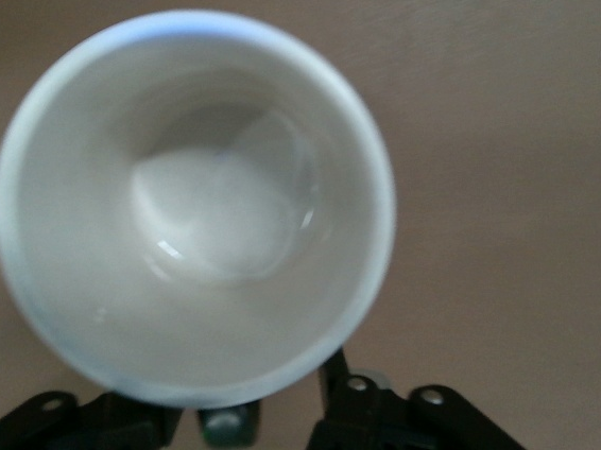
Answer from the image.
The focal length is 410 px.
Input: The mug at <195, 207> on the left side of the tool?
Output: yes
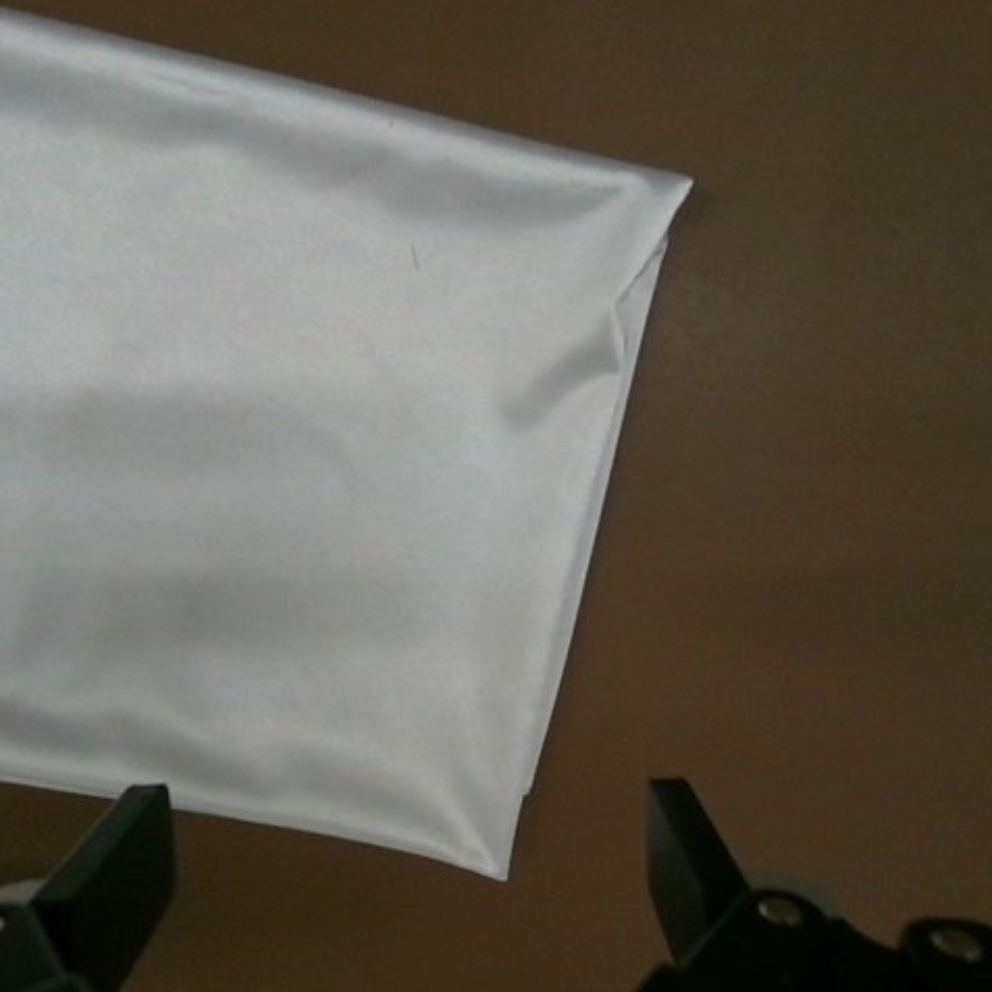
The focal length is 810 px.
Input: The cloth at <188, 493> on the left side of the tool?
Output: yes
